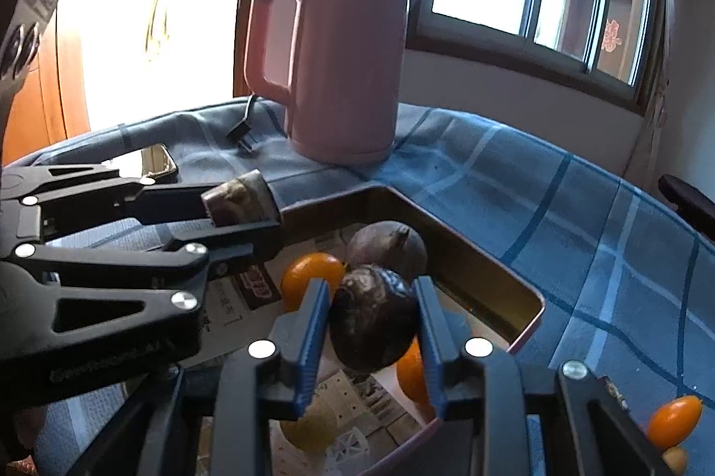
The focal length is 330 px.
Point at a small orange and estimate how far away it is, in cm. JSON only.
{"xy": [325, 266], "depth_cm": 17.8}
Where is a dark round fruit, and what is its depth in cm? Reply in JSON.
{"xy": [375, 309], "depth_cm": 9.9}
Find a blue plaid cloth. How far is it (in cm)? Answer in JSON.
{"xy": [644, 263], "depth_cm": 24.6}
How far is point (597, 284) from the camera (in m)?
0.229
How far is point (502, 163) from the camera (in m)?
0.358
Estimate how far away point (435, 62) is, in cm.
109.4
